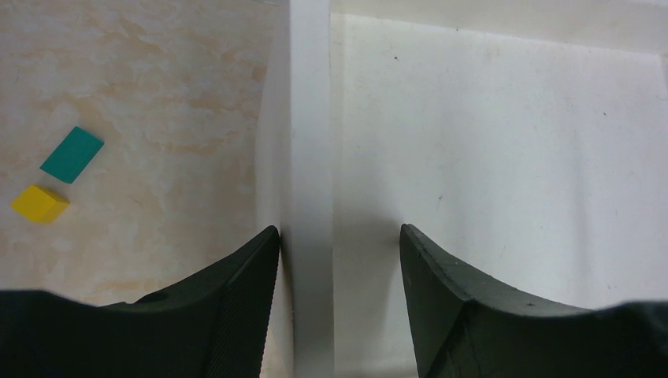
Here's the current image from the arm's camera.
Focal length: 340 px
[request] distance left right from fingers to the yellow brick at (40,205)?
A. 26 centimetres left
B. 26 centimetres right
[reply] A. 26 centimetres left
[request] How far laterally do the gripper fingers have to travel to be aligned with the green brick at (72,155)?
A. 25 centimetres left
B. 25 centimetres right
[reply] A. 25 centimetres left
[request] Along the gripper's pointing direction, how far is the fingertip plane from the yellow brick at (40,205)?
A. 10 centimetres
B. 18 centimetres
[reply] A. 10 centimetres
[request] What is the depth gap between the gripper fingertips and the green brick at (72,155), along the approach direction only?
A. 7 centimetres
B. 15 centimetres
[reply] B. 15 centimetres
